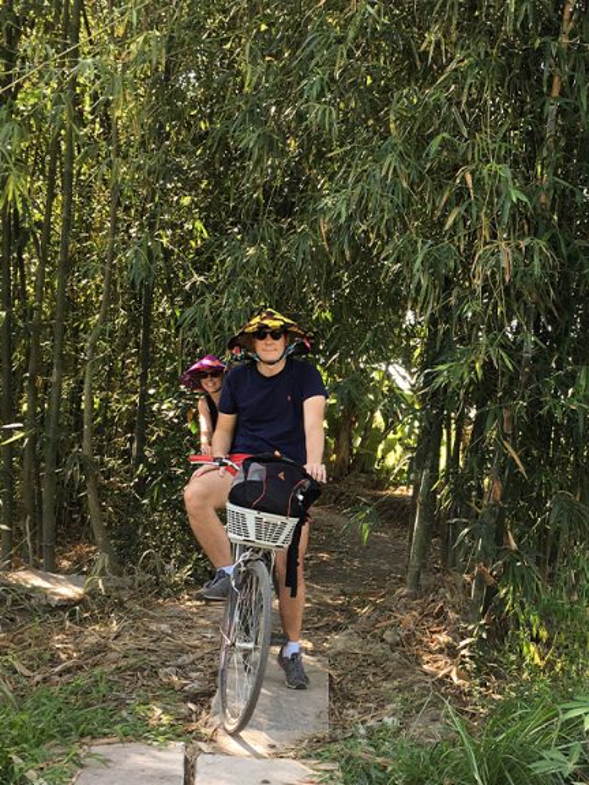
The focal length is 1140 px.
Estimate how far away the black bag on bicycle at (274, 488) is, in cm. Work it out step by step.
Endpoints: (237, 477), (320, 495)
True size ≈ 25.8 cm
Size in the image = sqrt((320 - 237)^2 + (495 - 477)^2) = 85 px
Distance = focal length * true size / size in the image = 1140 * 25.8 / 85 = 346.0 cm
